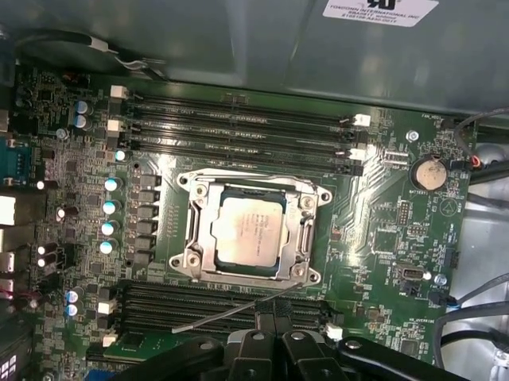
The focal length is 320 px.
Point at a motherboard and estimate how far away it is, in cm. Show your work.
Location: (199, 198)
Edges: (33, 223), (453, 267)
Span in pixels = sqrt((453 - 33)^2 + (267 - 223)^2) = 422 px
Actual span: about 28.8 cm
Distance = focal length * actual span / span in pixels = 320 * 28.8 / 422 = 21.8 cm
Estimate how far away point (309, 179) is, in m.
0.207
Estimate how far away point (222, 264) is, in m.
0.212
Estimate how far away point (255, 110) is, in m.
0.204
